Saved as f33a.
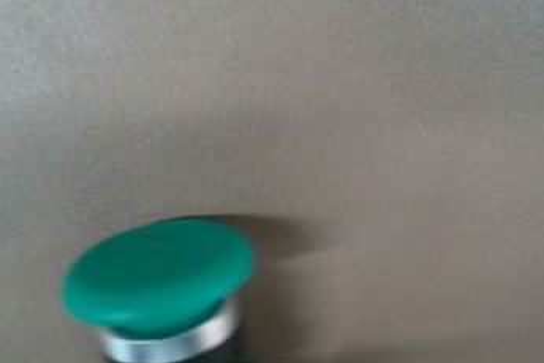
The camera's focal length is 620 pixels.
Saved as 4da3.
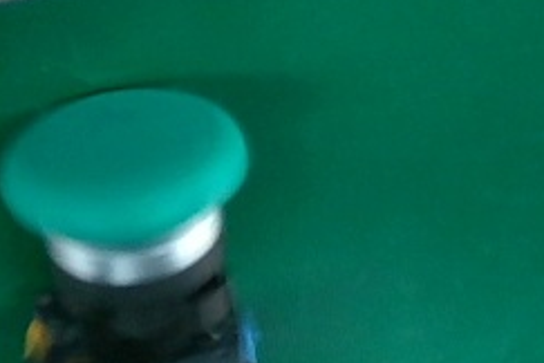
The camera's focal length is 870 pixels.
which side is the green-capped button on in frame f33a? left
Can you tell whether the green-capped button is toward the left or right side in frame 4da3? left
